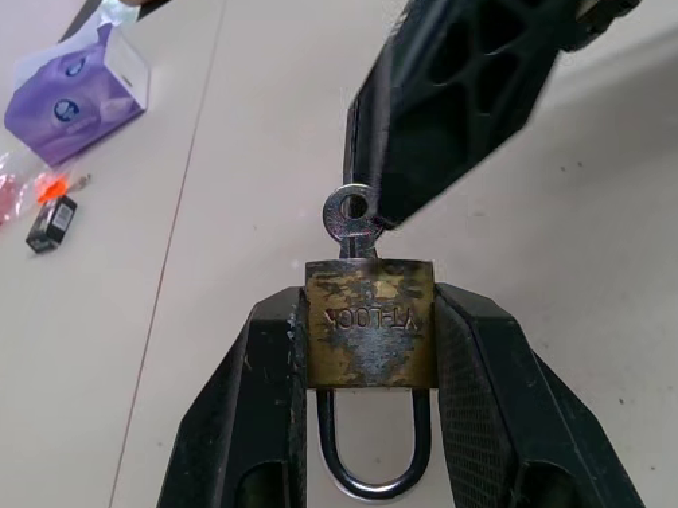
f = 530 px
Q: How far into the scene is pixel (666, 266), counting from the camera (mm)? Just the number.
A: 181
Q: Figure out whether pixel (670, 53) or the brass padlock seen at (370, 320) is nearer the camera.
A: brass padlock seen at (370, 320)
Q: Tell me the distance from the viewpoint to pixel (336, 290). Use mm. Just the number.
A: 96
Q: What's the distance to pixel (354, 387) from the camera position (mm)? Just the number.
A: 90
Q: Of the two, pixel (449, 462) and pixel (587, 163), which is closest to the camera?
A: pixel (449, 462)
